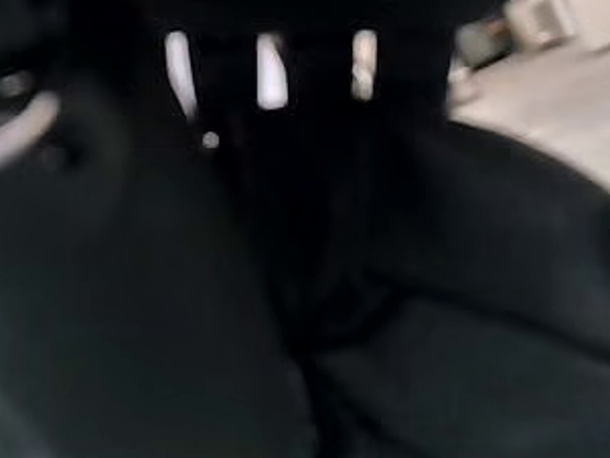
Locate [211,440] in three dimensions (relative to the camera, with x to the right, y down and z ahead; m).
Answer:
(-0.012, 0.026, 0.081)

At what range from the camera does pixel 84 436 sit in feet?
0.258

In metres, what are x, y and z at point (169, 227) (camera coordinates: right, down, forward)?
(-0.015, 0.000, 0.069)

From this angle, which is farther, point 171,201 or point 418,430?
point 418,430

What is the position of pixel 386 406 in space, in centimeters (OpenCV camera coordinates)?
(1.1, 2.5, 9.1)

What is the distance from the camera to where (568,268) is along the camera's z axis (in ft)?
0.303

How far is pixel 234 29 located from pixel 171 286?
3.2 cm

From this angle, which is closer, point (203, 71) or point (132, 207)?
point (132, 207)

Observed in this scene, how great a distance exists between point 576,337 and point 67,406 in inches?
2.74

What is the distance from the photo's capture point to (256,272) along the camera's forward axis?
0.081 m

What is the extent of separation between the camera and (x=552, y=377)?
0.089m

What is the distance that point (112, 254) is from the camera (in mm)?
66

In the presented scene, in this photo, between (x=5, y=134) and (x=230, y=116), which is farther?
(x=230, y=116)

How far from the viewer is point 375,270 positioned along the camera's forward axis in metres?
0.093

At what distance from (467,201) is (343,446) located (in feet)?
0.134

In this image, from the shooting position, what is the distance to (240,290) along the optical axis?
0.252 feet

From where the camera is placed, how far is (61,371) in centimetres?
7.2

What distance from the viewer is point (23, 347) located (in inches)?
2.76

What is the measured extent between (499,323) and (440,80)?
39 millimetres

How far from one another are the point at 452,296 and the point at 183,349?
40 millimetres
